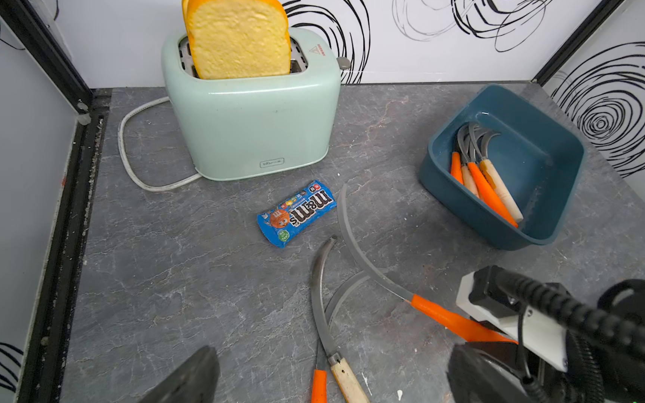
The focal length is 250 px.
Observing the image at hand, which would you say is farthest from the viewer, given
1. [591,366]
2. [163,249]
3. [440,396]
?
[163,249]

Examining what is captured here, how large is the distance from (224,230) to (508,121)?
67.2cm

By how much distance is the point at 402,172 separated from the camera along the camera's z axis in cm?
49.5

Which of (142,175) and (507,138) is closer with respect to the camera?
(142,175)

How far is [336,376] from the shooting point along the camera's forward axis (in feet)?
0.970

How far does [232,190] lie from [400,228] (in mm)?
289

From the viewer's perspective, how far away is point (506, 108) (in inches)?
23.13

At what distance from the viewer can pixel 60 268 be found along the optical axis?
367 millimetres

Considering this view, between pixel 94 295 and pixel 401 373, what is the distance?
1.305ft

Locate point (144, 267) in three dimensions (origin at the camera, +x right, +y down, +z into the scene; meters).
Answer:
(-0.235, 0.083, 0.341)

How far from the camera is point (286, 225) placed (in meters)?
0.385

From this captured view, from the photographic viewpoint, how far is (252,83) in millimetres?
305

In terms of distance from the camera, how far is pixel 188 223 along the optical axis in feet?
1.244

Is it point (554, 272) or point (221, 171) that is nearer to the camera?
point (221, 171)

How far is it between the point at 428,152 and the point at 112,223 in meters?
0.492

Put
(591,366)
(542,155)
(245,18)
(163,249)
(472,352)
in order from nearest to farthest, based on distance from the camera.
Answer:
(472,352) < (591,366) < (245,18) < (163,249) < (542,155)

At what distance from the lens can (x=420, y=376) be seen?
0.321m

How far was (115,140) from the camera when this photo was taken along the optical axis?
431mm

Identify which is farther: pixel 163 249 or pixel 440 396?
pixel 163 249

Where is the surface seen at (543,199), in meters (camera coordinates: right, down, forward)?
(0.452, -0.003, 0.496)

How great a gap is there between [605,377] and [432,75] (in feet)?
2.232

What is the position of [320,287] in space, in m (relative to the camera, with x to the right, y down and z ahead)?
(-0.002, 0.115, 0.351)

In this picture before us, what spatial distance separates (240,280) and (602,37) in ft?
3.395
